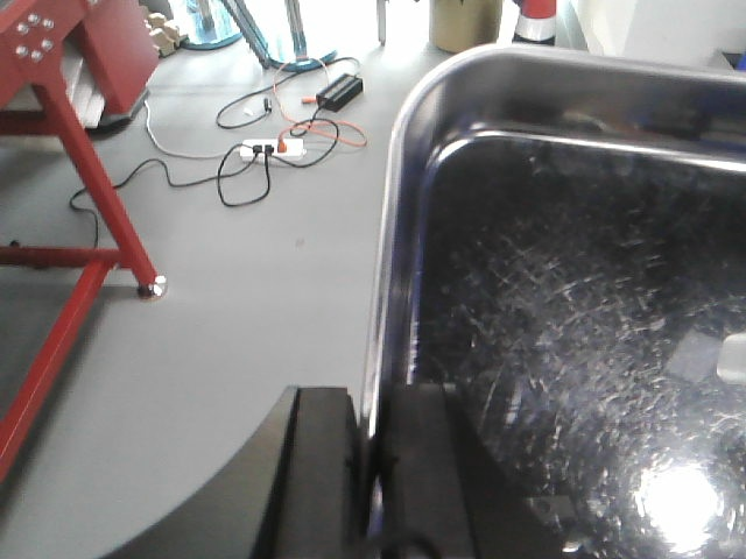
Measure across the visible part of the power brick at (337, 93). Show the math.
Real size ≈ 19.1 cm
Edge pixels: (320, 107), (359, 78)
Size in the image = sqrt((359 - 320)^2 + (107 - 78)^2) = 49 px
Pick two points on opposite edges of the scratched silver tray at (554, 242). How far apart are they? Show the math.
Real size ≈ 14.3 cm
Edge pixels: (554, 50), (554, 495)
Size in the image = 495 - 50 = 445 px
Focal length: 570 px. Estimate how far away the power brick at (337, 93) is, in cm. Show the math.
Distance = focal length * real size / size in the image = 570 * 19.1 / 49 = 222.2 cm
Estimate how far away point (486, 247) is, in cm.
21.0
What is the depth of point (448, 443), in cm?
9.4
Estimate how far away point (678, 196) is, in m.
0.217
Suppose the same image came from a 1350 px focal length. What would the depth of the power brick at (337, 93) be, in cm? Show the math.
Distance = focal length * real size / size in the image = 1350 * 19.1 / 49 = 526.2 cm
